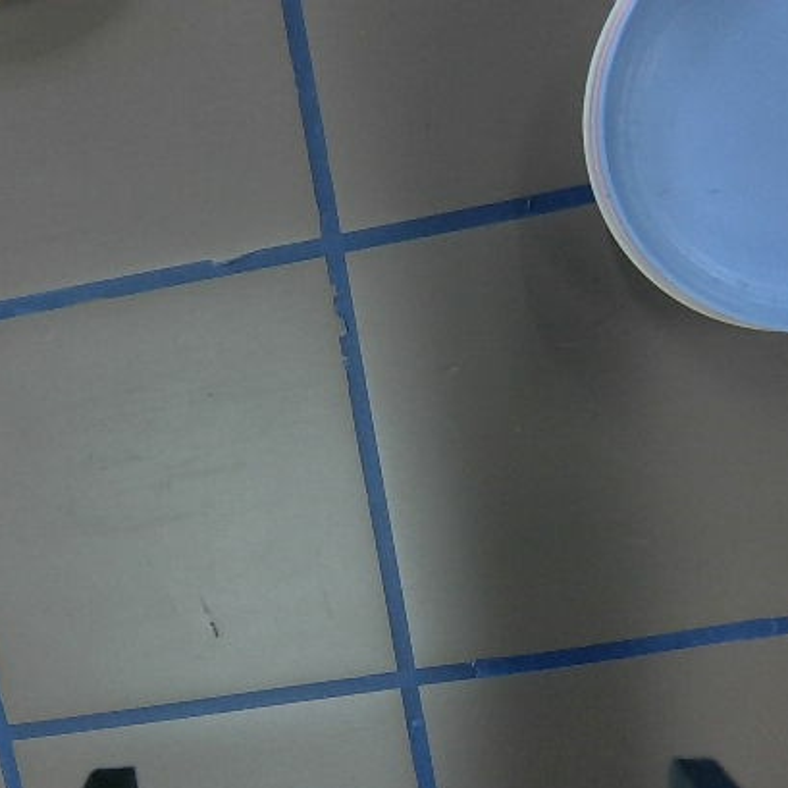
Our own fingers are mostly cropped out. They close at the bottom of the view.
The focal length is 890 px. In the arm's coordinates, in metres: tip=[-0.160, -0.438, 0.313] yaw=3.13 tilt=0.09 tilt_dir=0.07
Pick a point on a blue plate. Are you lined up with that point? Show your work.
Blue plate: pixel (761, 133)
Spot straight below the gripper: (409, 500)
Gap right in the picture ≈ 0.170 m
Gap up in the picture ≈ 0.178 m
Picture right, in the arm's axes = (cos(yaw), sin(yaw)) = (cos(3.13), sin(3.13)) = (-1.000, 0.012)
Picture up, in the arm's axes = (-sin(yaw), cos(yaw)) = (-0.012, -1.000)
Move = gap right × picture right + gap up × picture up = 0.170 × (-1.000, 0.012) + 0.178 × (-0.012, -1.000) = (-0.172, -0.176) m
Target = tip + move = (-0.160, -0.438) + (-0.172, -0.176) = (-0.332, -0.614) m
Distance to move = √((-0.172)² + (-0.176)²) = 0.246 m
Lined up (within 0.02 m)? 0.246 ≥ 0.02, so no
